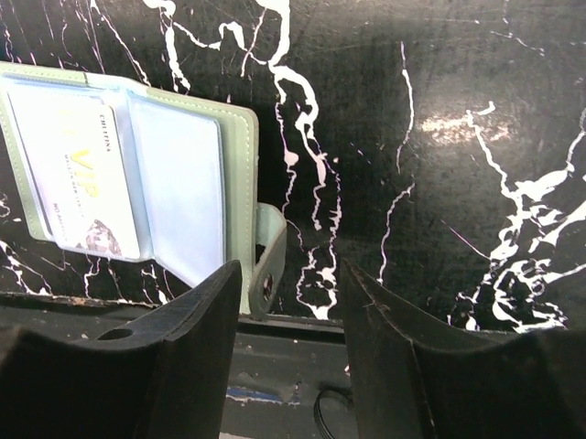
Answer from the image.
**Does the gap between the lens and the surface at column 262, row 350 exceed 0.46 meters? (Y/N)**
N

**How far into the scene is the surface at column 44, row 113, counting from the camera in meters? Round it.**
roughly 0.17 meters

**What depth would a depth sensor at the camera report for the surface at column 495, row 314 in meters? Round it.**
roughly 0.19 meters

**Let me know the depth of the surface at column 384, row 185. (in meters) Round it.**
roughly 0.17 meters

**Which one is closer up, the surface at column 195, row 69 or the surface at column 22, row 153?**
the surface at column 195, row 69

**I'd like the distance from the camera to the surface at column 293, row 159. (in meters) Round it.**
roughly 0.17 meters

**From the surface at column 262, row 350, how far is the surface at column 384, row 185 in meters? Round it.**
roughly 0.15 meters

